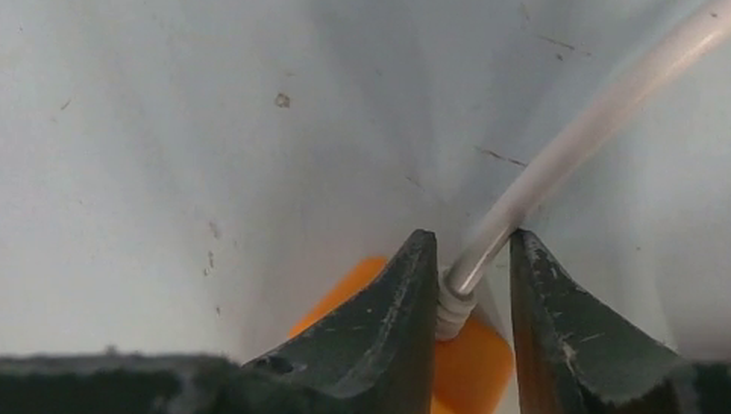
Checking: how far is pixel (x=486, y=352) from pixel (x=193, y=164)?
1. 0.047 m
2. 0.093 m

2.

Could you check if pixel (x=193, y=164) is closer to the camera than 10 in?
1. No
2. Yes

2.

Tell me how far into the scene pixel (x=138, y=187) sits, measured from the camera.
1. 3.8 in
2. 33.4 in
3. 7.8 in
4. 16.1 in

3.

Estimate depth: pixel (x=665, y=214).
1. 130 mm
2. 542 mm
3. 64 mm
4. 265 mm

1.

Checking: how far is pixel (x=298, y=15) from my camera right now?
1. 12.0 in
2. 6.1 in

2.

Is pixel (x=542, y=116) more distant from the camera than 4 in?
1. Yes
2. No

1.

